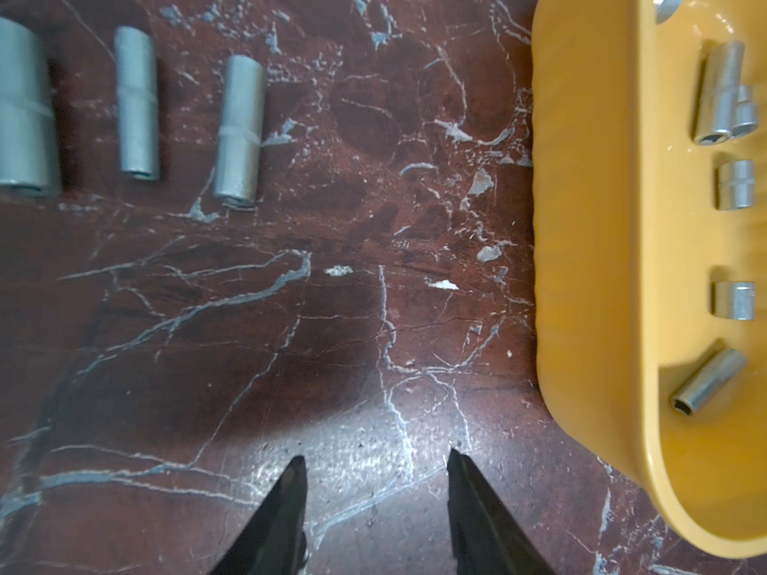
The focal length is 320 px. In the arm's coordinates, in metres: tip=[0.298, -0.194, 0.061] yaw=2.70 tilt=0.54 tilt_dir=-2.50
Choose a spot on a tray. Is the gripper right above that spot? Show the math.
Tray: pixel (582, 250)
Spot straight below the gripper: (350, 409)
Offset right in the picture ≈ 0.077 m
Offset up in the picture ≈ 0.063 m
Picture right, in the arm's axes = (cos(yaw), sin(yaw)) = (cos(2.70), sin(2.70)) = (-0.904, 0.427)
Picture up, in the arm's axes = (-sin(yaw), cos(yaw)) = (-0.427, -0.904)
Move = offset right × picture right + offset up × picture up = 0.077 × (-0.904, 0.427) + 0.063 × (-0.427, -0.904) = (-0.097, -0.024) m
Goal = tip + move = (0.298, -0.194) + (-0.097, -0.024) = (0.201, -0.218) m
Distance to move = √((-0.097)² + (-0.024)²) = 0.100 m
Lined up (within 0.02 m)? 0.100 ≥ 0.02, so no
